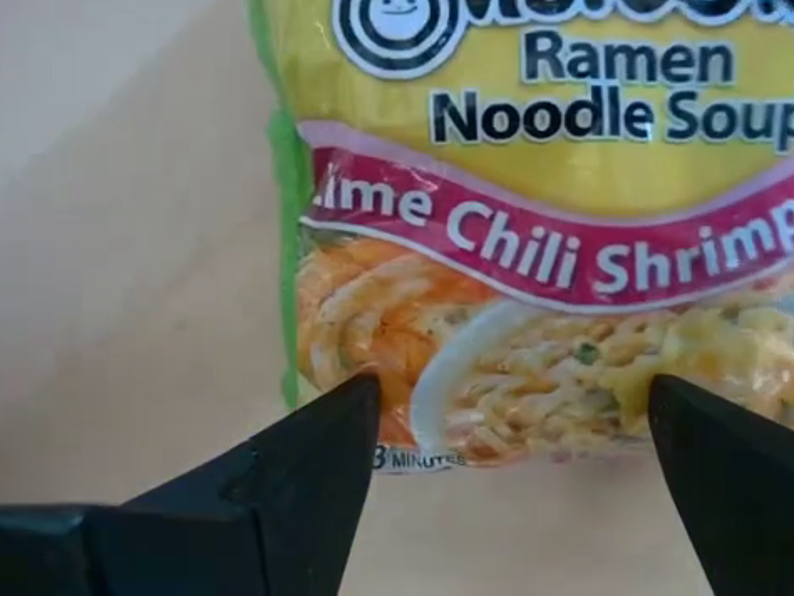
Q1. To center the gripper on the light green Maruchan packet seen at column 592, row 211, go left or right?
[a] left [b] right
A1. [b]

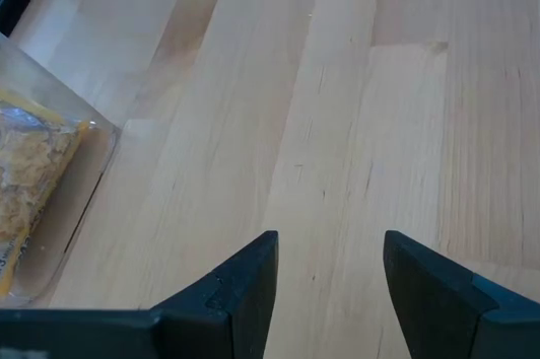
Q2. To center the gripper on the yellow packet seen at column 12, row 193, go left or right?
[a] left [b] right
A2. [a]

